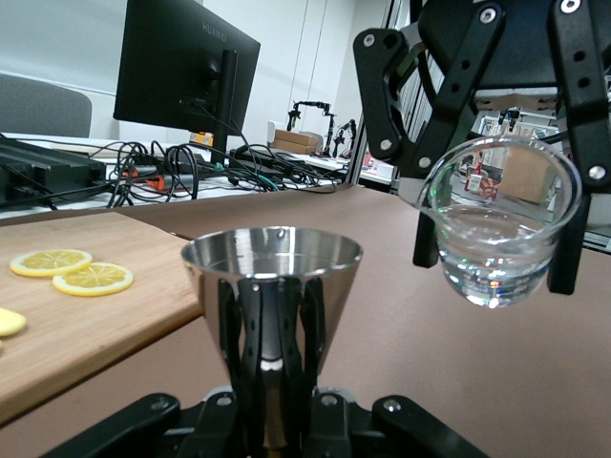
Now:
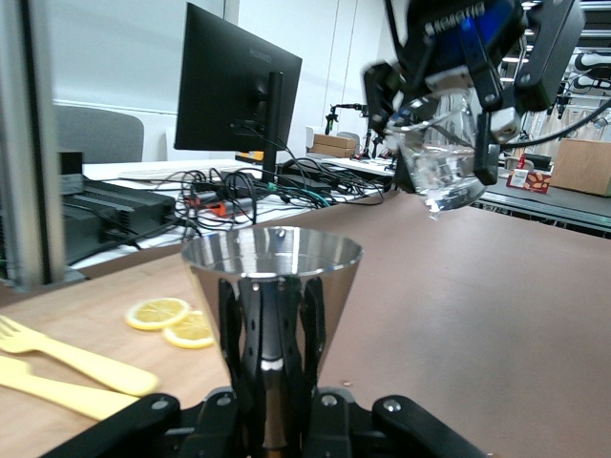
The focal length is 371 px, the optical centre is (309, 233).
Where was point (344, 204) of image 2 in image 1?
[294, 190]
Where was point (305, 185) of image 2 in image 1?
[256, 170]
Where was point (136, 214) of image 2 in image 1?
[57, 174]
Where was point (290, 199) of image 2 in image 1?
[239, 182]
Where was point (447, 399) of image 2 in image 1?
[361, 357]
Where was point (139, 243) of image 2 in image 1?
[57, 205]
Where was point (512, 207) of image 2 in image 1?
hidden
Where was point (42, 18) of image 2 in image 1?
out of view
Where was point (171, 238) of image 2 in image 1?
[97, 204]
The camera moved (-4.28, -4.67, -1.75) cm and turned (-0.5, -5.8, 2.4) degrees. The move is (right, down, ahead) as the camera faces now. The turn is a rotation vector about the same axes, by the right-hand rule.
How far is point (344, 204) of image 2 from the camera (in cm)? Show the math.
In image 1: (294, 190)
Lens distortion: small
Corrected for the turn = (294, 190) rotated by (0.5, 5.8, -2.4) degrees = (330, 187)
Shift in y = 187 - 204 = -17 px
Pixels from centre = 187 - 233 = -46 px
Depth = (focal length · move down - pixels from centre · move ahead) / shift = (371 · (-4.67) - (-46) · (-1.75)) / (-17) = (-1732.57 - 80.5) / (-17) = -1813.07 / (-17) = 106.7 cm
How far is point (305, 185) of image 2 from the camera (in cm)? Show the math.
In image 1: (256, 170)
Lens distortion: small
Corrected for the turn = (256, 170) rotated by (0.5, 5.8, -2.4) degrees = (291, 169)
Shift in y = 169 - 185 = -16 px
Pixels from centre = 169 - 233 = -64 px
Depth = (focal length · move down - pixels from centre · move ahead) / shift = (371 · (-4.67) - (-64) · (-1.75)) / (-16) = (-1732.57 - 112) / (-16) = -1844.57 / (-16) = 115.3 cm
